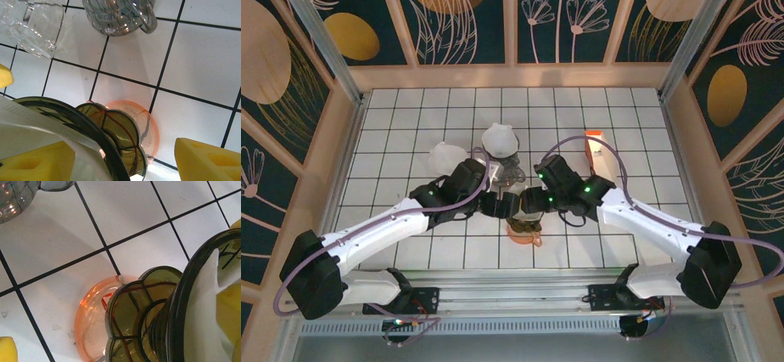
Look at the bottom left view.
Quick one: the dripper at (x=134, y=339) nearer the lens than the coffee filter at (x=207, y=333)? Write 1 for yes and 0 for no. 0
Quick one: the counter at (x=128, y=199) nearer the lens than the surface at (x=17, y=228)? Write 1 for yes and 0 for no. 0
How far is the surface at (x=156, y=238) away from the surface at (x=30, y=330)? 17.4 cm.
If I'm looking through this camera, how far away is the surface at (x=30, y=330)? 21.1 cm.
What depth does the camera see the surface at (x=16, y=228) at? 21.9 cm.
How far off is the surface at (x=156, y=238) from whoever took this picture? 28.5 cm.
